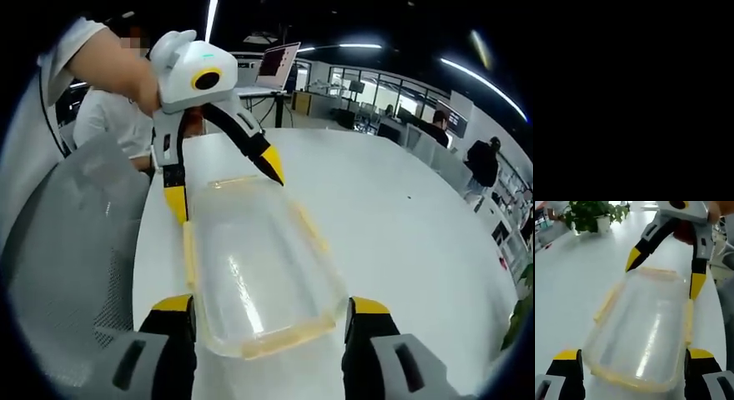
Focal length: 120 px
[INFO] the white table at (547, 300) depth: 27 cm
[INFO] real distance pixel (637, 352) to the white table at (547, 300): 29 cm
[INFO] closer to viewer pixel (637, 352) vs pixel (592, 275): pixel (637, 352)
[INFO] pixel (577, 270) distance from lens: 36 cm
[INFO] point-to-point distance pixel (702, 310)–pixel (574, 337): 27 cm
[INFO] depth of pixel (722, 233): 249 cm
